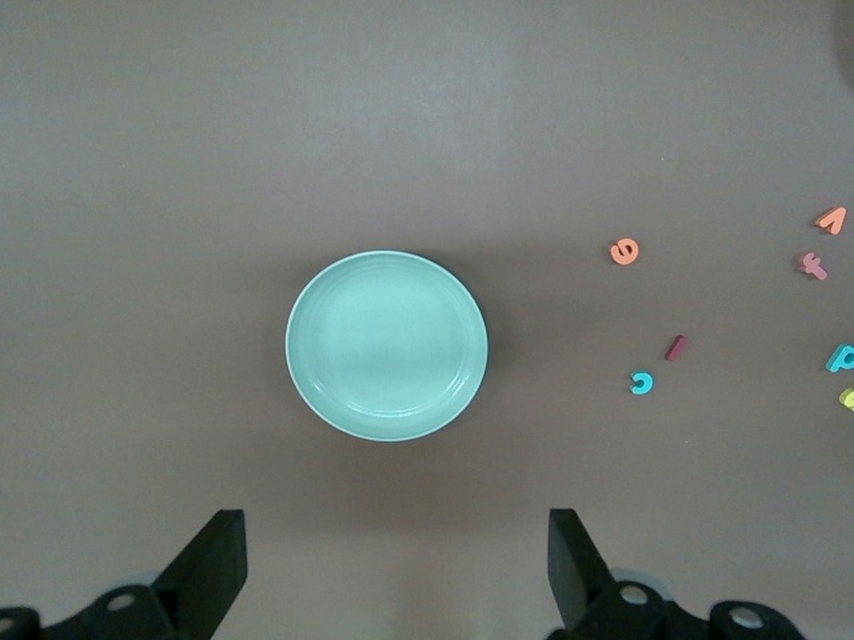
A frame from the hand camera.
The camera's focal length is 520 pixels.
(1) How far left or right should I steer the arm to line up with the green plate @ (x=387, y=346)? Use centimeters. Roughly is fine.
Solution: 3 to the left
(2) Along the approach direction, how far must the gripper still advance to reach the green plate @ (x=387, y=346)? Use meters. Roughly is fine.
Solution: 0.37
